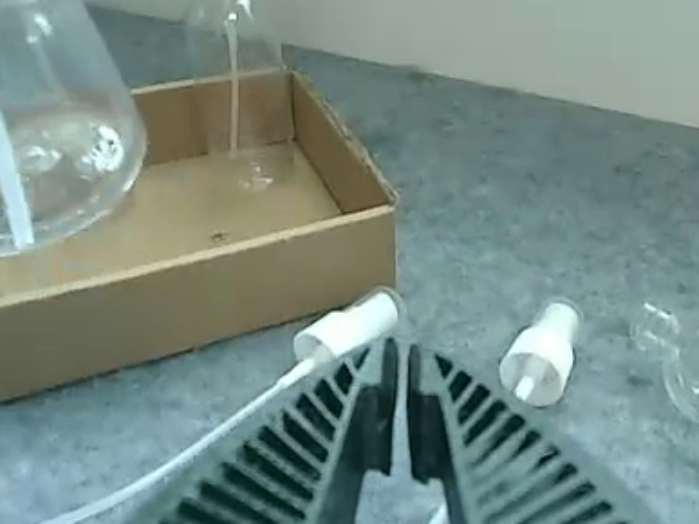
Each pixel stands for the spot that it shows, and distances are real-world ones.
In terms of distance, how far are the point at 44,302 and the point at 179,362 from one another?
0.176 feet

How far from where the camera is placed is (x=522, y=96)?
475mm

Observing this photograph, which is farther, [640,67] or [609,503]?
[640,67]

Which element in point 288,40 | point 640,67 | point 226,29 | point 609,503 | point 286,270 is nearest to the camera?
point 609,503

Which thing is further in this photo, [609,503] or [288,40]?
[288,40]

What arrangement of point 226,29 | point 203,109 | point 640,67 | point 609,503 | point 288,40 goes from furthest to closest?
point 288,40 > point 640,67 > point 203,109 > point 226,29 > point 609,503

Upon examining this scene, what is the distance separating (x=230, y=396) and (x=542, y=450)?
0.21 meters

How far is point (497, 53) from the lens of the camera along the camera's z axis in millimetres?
476

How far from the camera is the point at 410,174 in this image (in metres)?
0.41

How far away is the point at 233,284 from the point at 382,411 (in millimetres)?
189

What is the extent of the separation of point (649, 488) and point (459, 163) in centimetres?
20.8

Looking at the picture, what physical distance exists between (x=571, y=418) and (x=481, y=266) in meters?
0.09

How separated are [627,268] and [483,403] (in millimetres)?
252

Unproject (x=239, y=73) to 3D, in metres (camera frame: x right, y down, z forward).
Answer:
(-0.049, -0.085, 0.370)

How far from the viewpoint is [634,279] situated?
333mm

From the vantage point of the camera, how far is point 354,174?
356mm

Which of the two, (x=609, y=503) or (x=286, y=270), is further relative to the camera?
(x=286, y=270)

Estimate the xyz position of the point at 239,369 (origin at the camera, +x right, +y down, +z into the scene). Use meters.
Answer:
(-0.039, 0.039, 0.309)

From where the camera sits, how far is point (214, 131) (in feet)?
1.31

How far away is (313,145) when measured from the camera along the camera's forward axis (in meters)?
0.41

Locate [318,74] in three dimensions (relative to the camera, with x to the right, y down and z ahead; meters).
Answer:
(-0.020, -0.118, 0.515)

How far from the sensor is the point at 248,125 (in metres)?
0.40

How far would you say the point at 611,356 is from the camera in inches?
11.77
